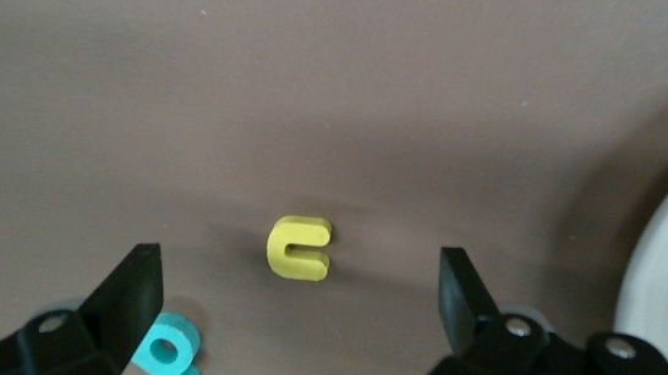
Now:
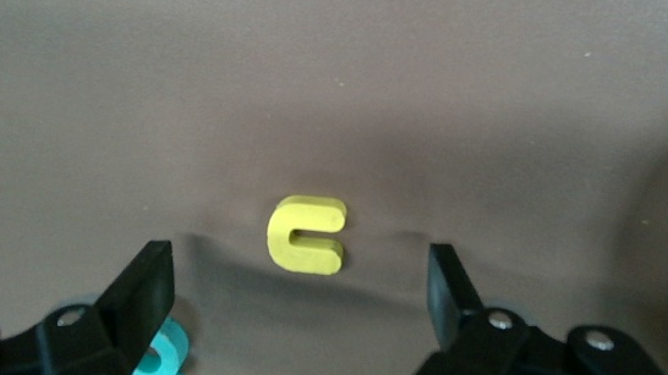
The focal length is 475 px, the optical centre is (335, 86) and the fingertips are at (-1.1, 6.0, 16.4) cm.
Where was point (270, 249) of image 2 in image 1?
[269, 260]
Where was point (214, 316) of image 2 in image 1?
[222, 315]
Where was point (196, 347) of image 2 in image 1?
[206, 342]
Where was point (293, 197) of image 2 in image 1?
[287, 217]
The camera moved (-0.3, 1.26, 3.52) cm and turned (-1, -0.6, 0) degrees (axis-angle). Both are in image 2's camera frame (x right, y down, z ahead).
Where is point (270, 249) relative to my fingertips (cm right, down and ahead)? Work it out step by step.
In image 1: (269, 260)
Lens distortion: small
Without the rotation = (269, 260) rotated by (1, 0.6, 0) degrees = (274, 250)
Disparity in x = 274 - 270 = 4 px, too small to triangulate
Estimated depth ≈ 15.2 cm
Right of the camera = (x - centre x) · depth / focal length = (270 - 335) · 15.2 / 475 = -2.1 cm
Down from the camera = (y - centre y) · depth / focal length = (249 - 86) · 15.2 / 475 = 5.2 cm
From the fingertips = (right, down, depth) - fingertips = (-2.1, 5.2, 15.2) - (-1.1, 6.0, 16.4) = (-1.0, -0.8, -1.2) cm
Would the fingertips close on that exact spot? yes
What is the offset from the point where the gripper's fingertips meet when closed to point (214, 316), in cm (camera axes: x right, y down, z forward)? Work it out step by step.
In image 1: (222, 315)
Lens distortion: small
Without the rotation = (222, 315) rotated by (1, 0.6, 0) degrees = (228, 304)
Disparity in x = 228 - 214 = 14 px
Pixels from centre = 228 - 335 = -107 px
Depth = (focal length · move right - pixels from centre · move ahead) / disparity = (475 · (-0.3) - (-107) · 3.52) / 14 = (-142.5 - (-376.64)) / 14 = 234.14 / 14 = 16.7 cm
Right of the camera ≈ -4.3 cm
Down from the camera ≈ 8.3 cm
From the fingertips = (right, down, depth) - fingertips = (-4.3, 8.3, 16.7) - (-1.1, 6.0, 16.4) = (-3.2, 2.3, 0.3) cm
Would the fingertips close on that exact spot? no
